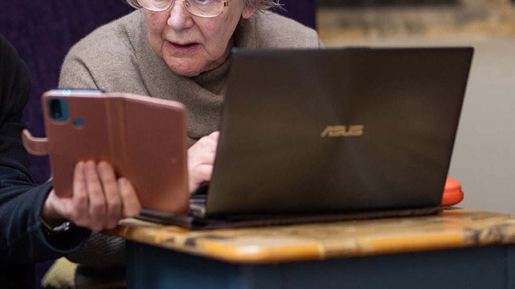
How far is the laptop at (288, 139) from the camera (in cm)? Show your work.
Endpoints: (141, 212), (441, 199)
Real size ≈ 35.7 cm
Size in the image = sqrt((441 - 141)^2 + (212 - 199)^2) = 300 px
Focal length ≈ 1930 px
Distance from the camera = focal length * real size / size in the image = 1930 * 35.7 / 300 = 229.7 cm
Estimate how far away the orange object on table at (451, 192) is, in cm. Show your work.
Endpoints: (449, 177), (449, 207)
Real size ≈ 3.9 cm
Size in the image = 207 - 177 = 30 px
Distance from the camera = focal length * real size / size in the image = 1930 * 3.9 / 30 = 250.9 cm
